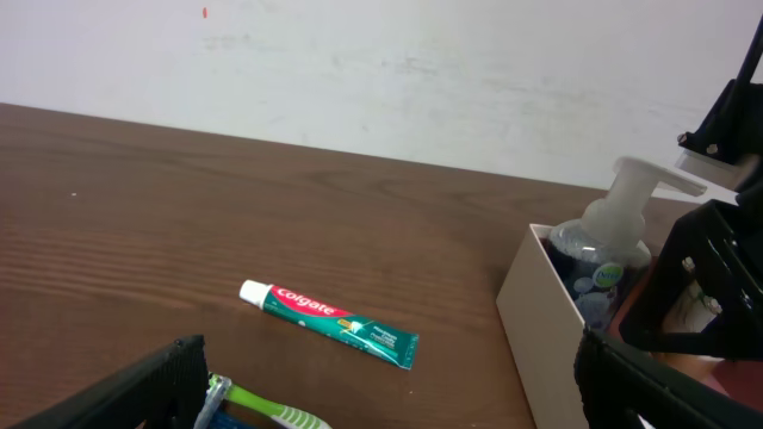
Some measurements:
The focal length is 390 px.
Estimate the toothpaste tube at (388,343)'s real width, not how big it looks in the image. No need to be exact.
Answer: 2 cm
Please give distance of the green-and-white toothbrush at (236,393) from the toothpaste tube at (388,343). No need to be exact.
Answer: 11 cm
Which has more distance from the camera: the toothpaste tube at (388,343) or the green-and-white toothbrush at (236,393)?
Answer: the toothpaste tube
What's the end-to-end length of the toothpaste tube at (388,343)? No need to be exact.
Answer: 15 cm
